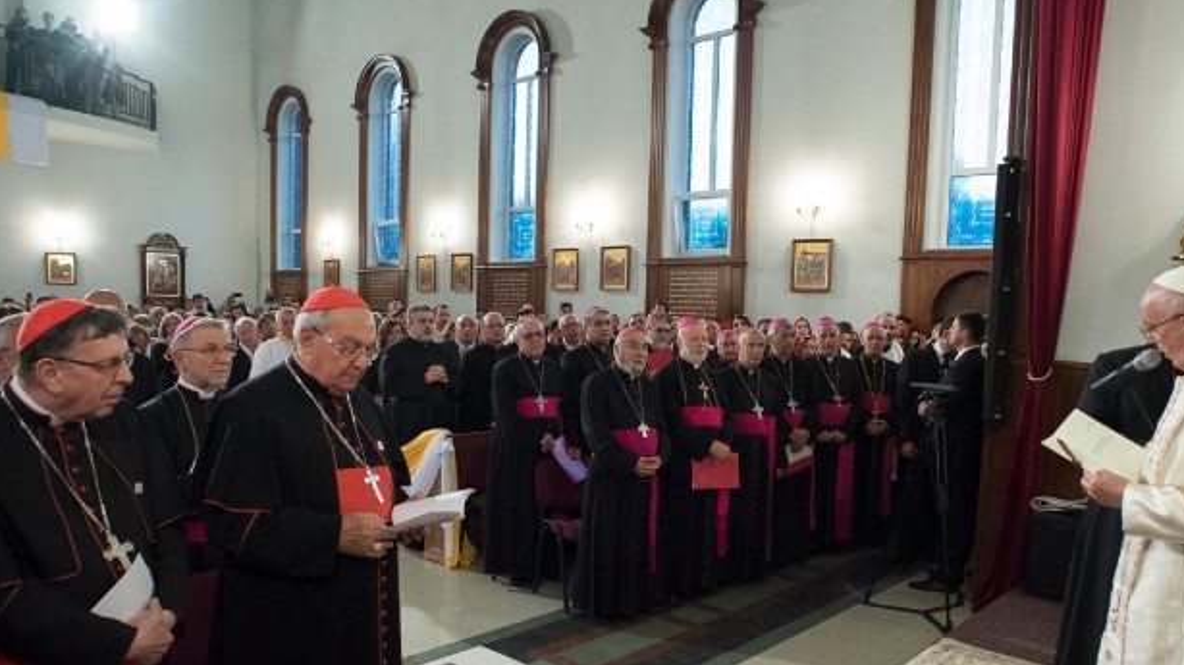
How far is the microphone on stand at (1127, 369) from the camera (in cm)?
367.0
